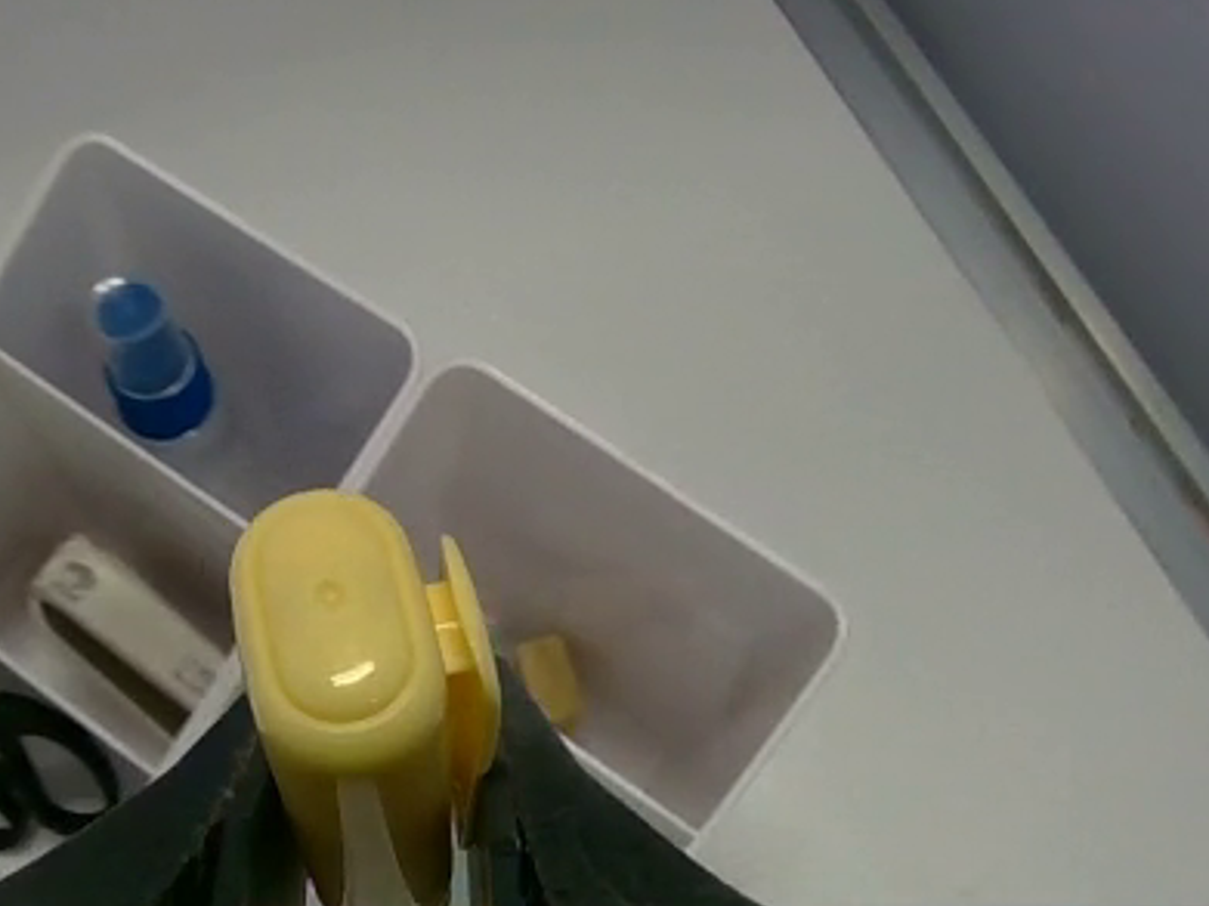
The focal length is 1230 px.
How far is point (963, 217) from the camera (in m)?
0.437
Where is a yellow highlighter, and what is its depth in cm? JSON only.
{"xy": [369, 663], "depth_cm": 9.7}
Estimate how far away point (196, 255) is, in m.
0.265
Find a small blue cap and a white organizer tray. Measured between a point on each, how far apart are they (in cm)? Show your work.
Small blue cap: at (156, 372), depth ≈ 26.1 cm
White organizer tray: at (697, 635), depth ≈ 27.4 cm
Gap across the image ≈ 13.1 cm
Depth gap = 27.4 - 26.1 = 1.3 cm
Distance = √(gap across the image² + depth gap²) = √(13.1² + 1.3²) = 13.2 cm
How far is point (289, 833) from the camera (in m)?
0.126
